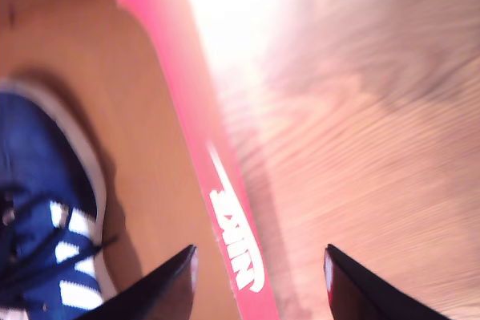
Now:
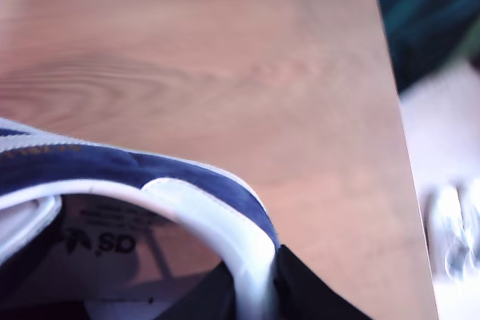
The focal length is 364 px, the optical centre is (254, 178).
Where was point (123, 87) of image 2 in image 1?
[438, 47]
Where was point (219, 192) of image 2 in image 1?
moved
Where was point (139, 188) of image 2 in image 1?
moved
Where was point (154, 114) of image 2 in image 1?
out of view
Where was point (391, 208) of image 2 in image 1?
out of view
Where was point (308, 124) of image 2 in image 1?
out of view
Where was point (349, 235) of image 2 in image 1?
out of view
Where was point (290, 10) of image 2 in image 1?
out of view
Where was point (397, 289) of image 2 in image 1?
out of view
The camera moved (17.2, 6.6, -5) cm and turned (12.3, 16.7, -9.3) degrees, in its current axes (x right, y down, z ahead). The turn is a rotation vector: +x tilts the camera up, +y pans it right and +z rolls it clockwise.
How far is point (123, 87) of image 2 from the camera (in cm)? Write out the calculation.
Same point in image 1: (438, 47)
Lens distortion: small
Corrected for the turn = (438, 47) rotated by (-12.3, -16.7, 9.3) degrees = (324, 157)
Shift in x = 324 − 123 = 201 px
Pixels from centre = 324 − 254 = 70 px
Depth = (focal length × move right − pixels from centre × move ahead) ÷ shift = (364 × 17.2 − 70 × (-5)) ÷ 201 = (6260.8 − (-350)) ÷ 201 = 6610.8 ÷ 201 = 32.9 cm
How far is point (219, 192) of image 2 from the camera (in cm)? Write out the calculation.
Same point in image 1: it moved, so can't triangulate
Depth by eye ≈ 12.4 cm
